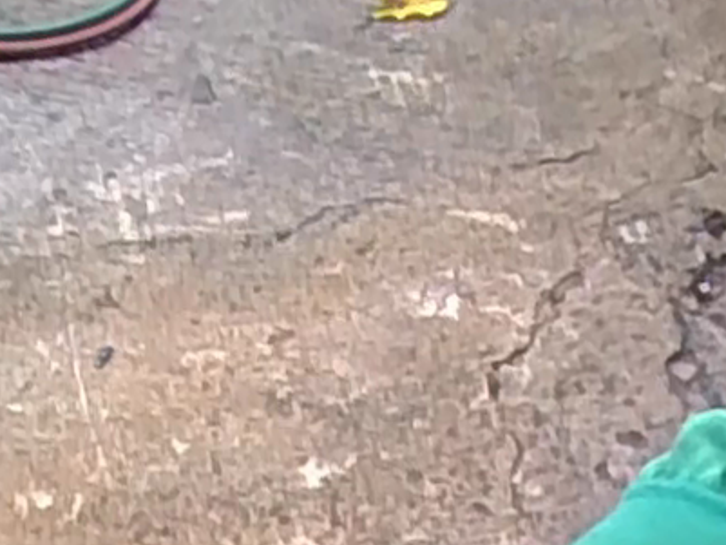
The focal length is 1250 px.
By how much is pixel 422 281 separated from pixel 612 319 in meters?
0.146

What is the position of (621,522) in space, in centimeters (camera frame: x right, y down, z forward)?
(6.9, 6.7, 33.9)

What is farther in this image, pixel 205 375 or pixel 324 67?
pixel 324 67

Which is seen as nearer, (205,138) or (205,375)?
(205,375)

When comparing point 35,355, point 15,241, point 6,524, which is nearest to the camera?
point 6,524

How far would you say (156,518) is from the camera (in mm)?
768

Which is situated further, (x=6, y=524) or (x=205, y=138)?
(x=205, y=138)

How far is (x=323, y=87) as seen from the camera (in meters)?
1.146

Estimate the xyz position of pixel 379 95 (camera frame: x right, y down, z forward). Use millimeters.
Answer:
(14, -164, 1164)

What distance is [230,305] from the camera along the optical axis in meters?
0.919

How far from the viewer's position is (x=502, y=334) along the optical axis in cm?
91.7

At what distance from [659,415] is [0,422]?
45.3 cm

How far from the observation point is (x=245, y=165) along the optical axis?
1.052 m

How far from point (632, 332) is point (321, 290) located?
0.769 feet

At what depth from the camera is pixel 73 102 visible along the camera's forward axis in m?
1.102

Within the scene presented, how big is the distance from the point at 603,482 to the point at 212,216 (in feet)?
1.225

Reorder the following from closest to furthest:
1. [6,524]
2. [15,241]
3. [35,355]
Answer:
1. [6,524]
2. [35,355]
3. [15,241]

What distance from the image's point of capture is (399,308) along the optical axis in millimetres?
933

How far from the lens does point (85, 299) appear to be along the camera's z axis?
909mm

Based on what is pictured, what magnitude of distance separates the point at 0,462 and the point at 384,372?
0.270m

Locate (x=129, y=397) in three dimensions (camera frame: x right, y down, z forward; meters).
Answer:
(-0.160, 0.085, 0.844)

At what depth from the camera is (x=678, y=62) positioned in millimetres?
1308

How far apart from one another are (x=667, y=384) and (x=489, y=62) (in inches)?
17.26
